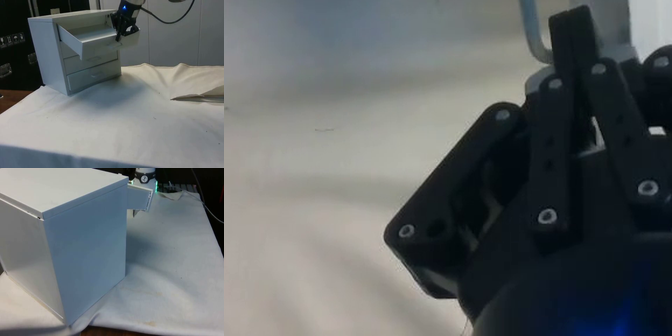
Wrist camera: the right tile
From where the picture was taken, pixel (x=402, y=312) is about 65 cm away.
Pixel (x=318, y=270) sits 57 cm from the camera.
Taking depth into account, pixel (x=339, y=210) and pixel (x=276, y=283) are 7 cm apart.
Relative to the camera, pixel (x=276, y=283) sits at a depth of 56 cm.
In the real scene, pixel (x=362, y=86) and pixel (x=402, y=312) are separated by 24 cm, point to point.
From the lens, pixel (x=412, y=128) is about 55 cm away.
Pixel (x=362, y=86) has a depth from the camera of 50 cm.
